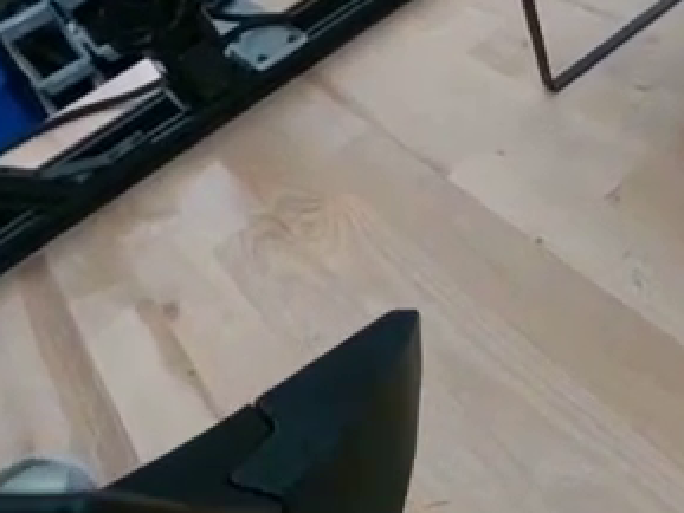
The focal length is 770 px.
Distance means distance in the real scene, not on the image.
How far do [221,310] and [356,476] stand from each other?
0.420 m

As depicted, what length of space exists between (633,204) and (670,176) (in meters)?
0.029

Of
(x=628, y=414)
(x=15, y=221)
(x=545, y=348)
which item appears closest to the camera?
(x=628, y=414)

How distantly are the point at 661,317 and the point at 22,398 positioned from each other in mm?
379

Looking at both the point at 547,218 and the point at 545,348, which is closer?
the point at 545,348

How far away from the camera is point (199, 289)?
0.510 meters

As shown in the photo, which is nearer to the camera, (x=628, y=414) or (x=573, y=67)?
(x=628, y=414)

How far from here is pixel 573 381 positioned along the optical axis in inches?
13.94

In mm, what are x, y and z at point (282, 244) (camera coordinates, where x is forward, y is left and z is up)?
(507, 35, 8)

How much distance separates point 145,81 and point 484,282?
431 millimetres

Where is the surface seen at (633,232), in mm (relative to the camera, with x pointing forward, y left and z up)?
(394, -157, 12)

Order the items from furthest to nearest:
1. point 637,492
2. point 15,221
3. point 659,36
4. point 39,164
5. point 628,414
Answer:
point 39,164
point 15,221
point 659,36
point 628,414
point 637,492

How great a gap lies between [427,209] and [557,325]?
12.8 cm

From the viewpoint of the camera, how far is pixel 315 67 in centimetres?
64.1

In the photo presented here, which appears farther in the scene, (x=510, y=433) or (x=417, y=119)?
(x=417, y=119)

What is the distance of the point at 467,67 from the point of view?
1.831ft

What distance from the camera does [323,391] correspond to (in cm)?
8.0

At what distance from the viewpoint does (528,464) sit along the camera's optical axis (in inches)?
13.29

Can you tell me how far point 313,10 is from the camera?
2.211 feet

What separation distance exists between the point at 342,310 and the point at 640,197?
0.181 metres

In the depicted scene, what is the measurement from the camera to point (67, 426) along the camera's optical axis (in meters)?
0.477

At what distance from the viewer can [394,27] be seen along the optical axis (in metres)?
0.639

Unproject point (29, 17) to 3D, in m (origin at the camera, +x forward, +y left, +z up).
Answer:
(2.035, 0.757, 0.595)
